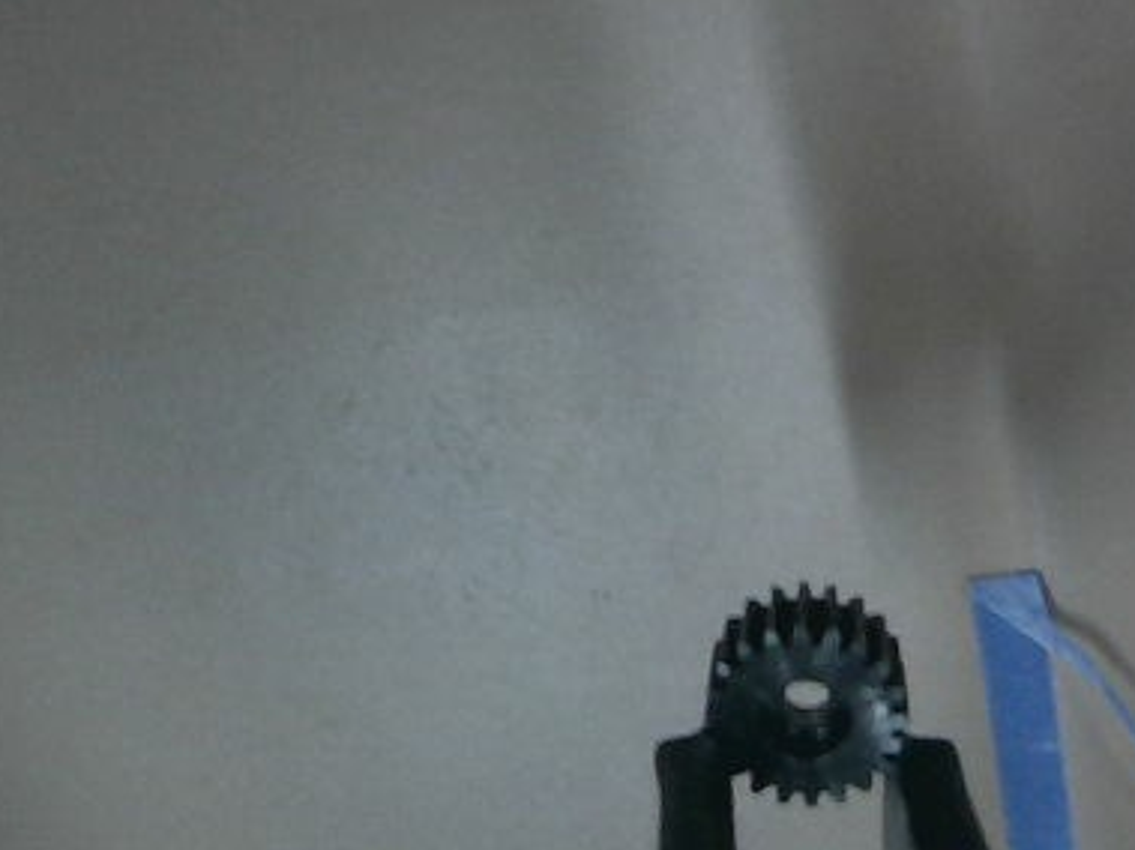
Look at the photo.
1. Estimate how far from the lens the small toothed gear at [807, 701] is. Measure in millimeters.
About 169 millimeters
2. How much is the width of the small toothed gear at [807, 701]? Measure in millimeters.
About 23 millimeters
